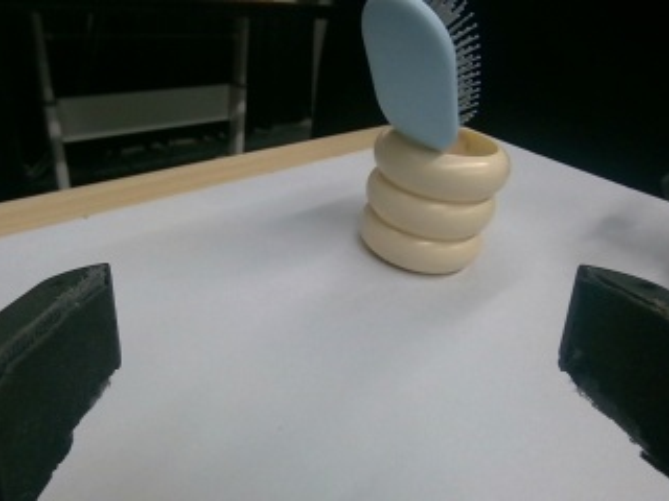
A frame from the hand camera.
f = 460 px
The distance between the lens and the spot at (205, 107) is 1800mm.
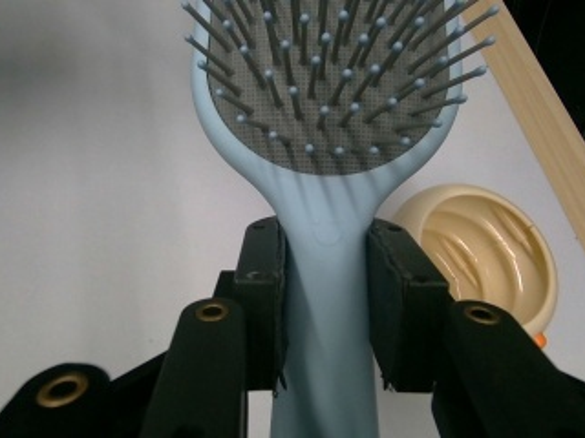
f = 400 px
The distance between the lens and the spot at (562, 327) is 322mm.
